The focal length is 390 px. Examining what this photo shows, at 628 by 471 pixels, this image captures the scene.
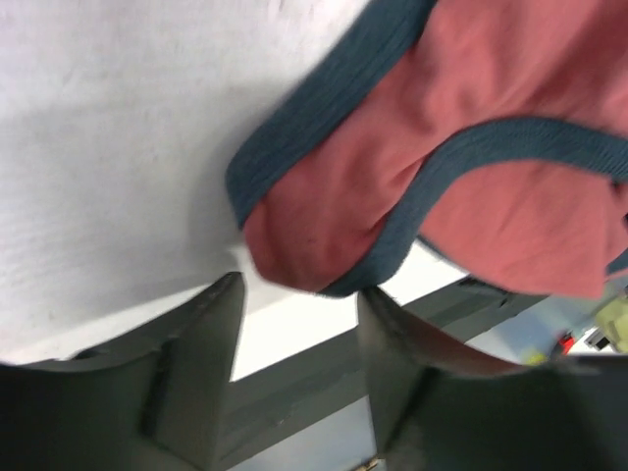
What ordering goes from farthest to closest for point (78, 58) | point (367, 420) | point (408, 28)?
point (367, 420)
point (408, 28)
point (78, 58)

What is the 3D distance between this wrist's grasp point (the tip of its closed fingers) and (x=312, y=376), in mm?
134

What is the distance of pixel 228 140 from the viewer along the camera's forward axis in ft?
0.376

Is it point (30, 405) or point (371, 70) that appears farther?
point (371, 70)

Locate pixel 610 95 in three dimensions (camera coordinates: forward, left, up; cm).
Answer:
(11.5, -9.0, 4.3)

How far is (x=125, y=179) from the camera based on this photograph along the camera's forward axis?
0.351ft

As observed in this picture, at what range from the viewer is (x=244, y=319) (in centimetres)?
17.9

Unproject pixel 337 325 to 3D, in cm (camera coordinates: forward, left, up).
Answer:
(22.7, -1.5, -5.0)

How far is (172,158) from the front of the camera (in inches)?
4.32

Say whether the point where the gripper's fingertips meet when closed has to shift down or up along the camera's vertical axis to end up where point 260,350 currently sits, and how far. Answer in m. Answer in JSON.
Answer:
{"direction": "down", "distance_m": 0.042}

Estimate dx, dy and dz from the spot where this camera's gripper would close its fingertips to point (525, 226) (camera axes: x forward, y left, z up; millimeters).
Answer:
(1, -89, 22)

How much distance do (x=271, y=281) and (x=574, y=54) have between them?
120 mm

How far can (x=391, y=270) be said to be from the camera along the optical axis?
13.9 centimetres

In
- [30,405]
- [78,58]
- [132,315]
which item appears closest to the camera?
[30,405]

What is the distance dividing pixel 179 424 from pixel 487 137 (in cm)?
12.6

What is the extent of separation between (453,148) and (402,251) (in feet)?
0.128

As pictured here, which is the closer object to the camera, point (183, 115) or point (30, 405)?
point (30, 405)

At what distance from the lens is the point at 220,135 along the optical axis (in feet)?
0.368

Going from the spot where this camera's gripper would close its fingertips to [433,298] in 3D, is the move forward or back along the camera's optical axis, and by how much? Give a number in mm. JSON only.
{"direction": "forward", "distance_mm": 124}

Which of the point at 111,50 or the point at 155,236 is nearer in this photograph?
the point at 111,50

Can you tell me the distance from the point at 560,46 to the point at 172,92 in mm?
114

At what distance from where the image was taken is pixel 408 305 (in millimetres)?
260

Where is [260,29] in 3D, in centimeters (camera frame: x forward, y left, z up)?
(9.8, 1.3, 5.4)

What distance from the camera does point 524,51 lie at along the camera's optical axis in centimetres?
11.2

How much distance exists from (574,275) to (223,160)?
0.496 feet

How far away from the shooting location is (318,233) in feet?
0.413

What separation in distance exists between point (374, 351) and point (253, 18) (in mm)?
89
